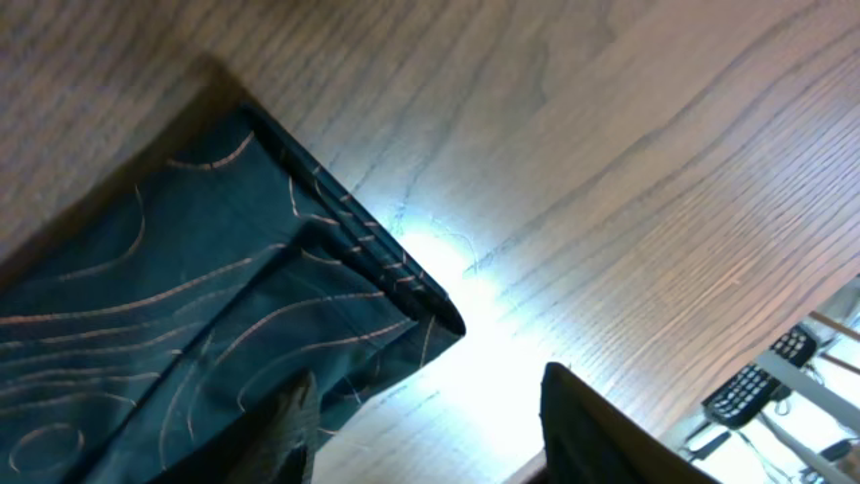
is the gripper right of the patterned cloth at 237,281
Write 1 for yes and 0 for no.
1

How far forward of the tool tip is the patterned cloth at 237,281, along the tool axis? (in inches) Digits only.
2.8

